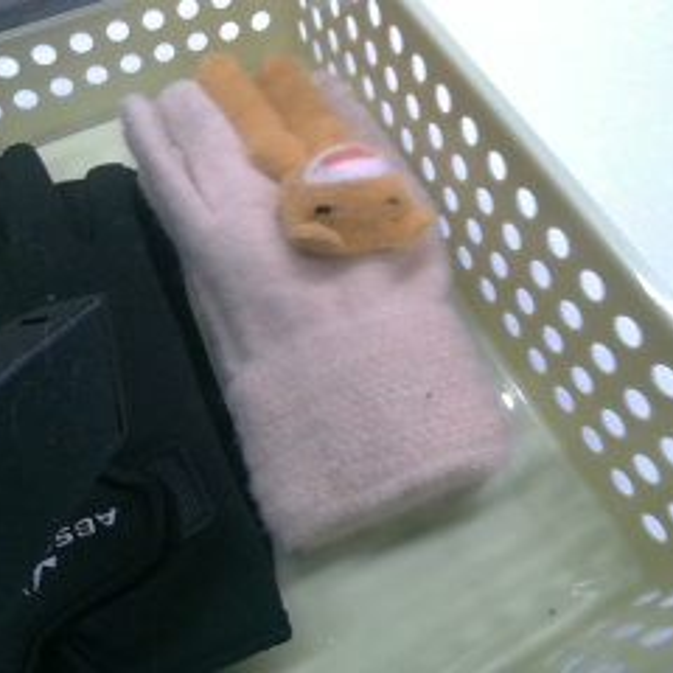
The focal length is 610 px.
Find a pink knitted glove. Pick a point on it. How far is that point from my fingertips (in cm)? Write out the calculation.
Where the fingertips would meet: at (424, 347), depth ≈ 11.2 cm
Pink knitted glove: at (351, 371), depth ≈ 17.1 cm
Forward = object depth − fingertip depth = 17.1 − 11.2 = 5.9 cm
Right of the fingertips ≈ -1.5 cm
Down from the fingertips ≈ 0.8 cm
Distance = √(forward² + right² + down²) = √(5.9² + (-1.5)² + 0.8²) = 6.1 cm
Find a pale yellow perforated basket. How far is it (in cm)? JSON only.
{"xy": [612, 565], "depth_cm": 19.0}
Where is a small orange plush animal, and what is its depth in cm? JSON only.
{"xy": [351, 211], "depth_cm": 17.5}
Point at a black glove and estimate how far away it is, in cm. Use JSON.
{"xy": [4, 245], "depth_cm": 20.2}
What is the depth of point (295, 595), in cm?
18.3
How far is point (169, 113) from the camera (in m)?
0.232
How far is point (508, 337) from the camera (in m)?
0.210
